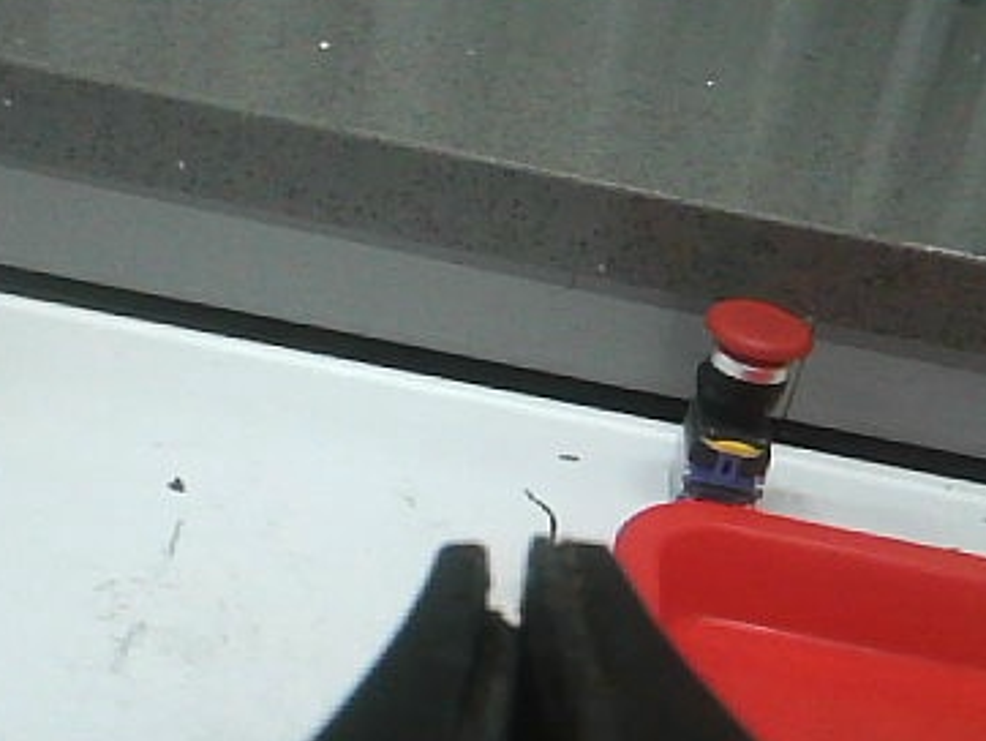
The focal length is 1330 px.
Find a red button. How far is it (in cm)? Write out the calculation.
Pixel: (761, 333)
Edge pixels: (712, 333), (813, 333)
Span in pixels = 813 − 712 = 101 px
Physical span ≈ 3.7 cm
Depth = focal length × physical span / span in pixels = 1330 × 3.7 / 101 = 48.7 cm
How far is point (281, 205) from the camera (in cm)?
52.8
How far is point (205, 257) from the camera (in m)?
0.54
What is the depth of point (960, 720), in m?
0.41
